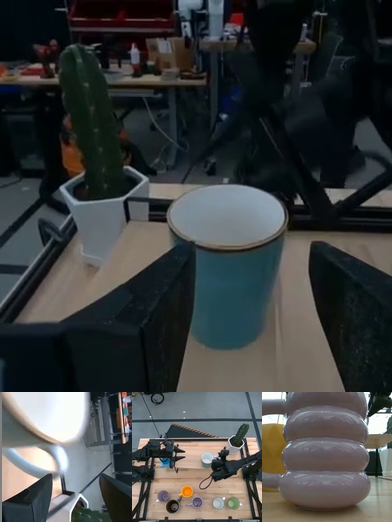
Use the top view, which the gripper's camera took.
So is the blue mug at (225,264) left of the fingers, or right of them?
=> left
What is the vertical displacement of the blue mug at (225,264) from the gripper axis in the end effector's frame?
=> down: 0.069 meters
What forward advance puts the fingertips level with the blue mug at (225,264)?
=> 0.114 meters
